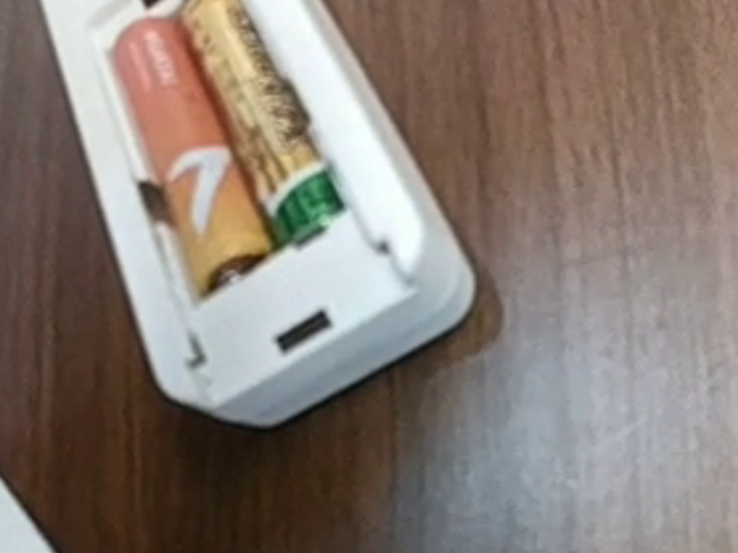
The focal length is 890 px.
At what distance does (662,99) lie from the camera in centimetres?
10.6

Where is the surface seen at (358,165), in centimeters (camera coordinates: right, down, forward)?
(-0.1, -1.2, 9.6)

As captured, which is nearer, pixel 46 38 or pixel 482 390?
pixel 482 390

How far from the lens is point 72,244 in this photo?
138 mm

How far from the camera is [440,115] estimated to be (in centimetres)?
11.8

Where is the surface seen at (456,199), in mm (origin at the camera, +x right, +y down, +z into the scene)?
(11, -10, 113)

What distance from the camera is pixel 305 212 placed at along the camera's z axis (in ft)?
0.324

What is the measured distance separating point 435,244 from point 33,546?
0.250 ft

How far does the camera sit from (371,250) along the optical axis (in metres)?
0.094

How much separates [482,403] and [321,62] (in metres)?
0.044

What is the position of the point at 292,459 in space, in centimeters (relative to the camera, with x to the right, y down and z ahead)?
(-1.0, 2.3, 11.2)

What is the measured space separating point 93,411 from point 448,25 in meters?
0.076

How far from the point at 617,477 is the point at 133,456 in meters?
0.067

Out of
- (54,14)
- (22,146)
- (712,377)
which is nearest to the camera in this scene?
(712,377)

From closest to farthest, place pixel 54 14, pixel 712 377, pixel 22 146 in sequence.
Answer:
1. pixel 712 377
2. pixel 54 14
3. pixel 22 146

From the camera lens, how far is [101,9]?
12.1 centimetres

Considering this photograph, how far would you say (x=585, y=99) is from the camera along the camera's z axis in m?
0.110

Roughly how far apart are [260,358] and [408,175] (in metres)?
0.026

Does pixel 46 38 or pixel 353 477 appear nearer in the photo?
pixel 353 477

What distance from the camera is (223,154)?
4.19 inches

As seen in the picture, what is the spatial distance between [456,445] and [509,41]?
5.4 centimetres

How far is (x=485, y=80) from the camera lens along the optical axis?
116mm
